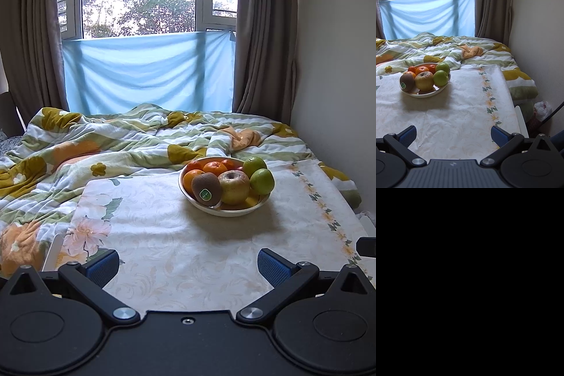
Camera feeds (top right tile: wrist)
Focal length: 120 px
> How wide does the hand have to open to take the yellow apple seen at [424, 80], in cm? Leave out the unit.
6.3
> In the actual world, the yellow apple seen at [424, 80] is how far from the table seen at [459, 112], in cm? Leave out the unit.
15.0
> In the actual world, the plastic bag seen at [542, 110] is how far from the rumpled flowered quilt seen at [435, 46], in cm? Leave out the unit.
110.3
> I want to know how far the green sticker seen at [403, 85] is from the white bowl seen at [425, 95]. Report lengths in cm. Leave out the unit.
8.3
